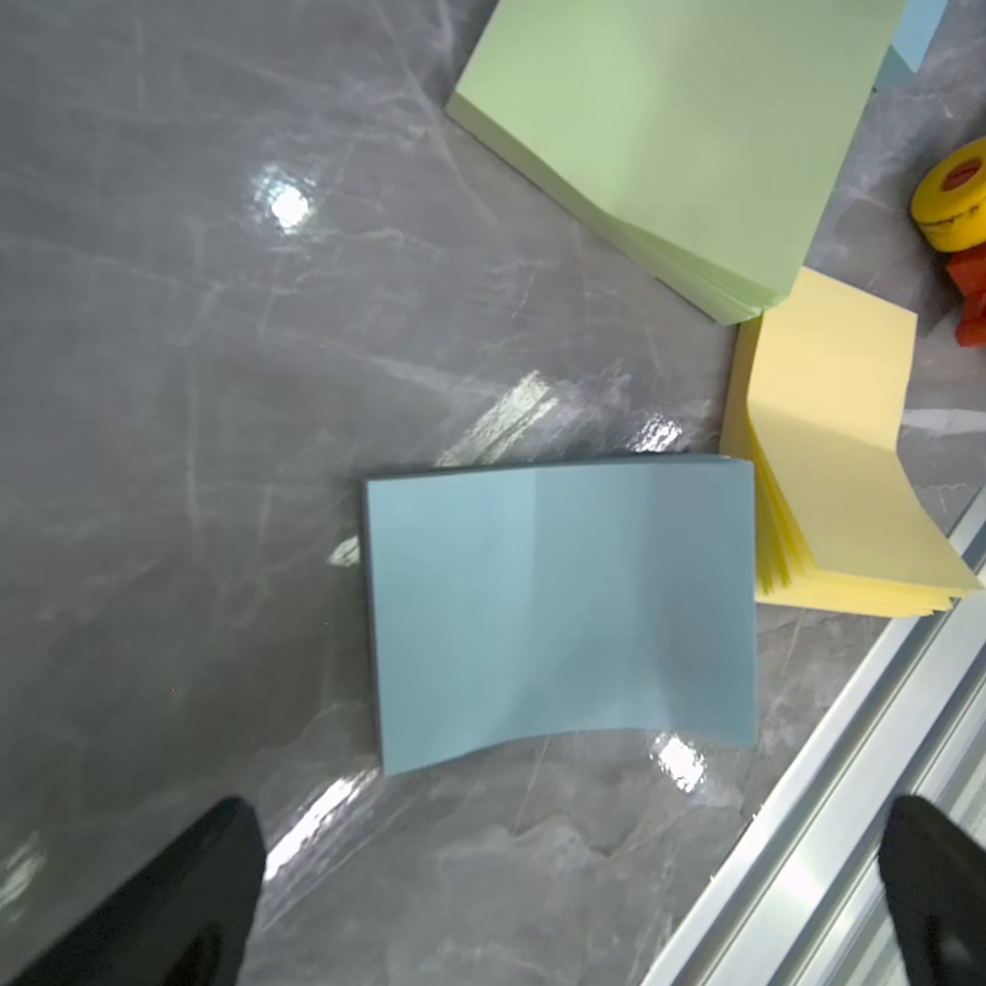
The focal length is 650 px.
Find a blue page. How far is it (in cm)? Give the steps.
Pixel: (560, 585)
Endpoints: (372, 626), (753, 594)
Apparent size = sqrt((753 - 372)**2 + (626 - 594)**2) = 382 px
Actual size ~ 7.4 cm
Distance from the camera = focal length * actual size / apparent size = 650 * 7.4 / 382 = 12.6 cm
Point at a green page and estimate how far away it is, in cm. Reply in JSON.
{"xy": [683, 44], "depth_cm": 13.7}
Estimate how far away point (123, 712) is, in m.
0.111
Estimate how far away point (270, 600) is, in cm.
11.9
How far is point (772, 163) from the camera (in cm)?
13.5
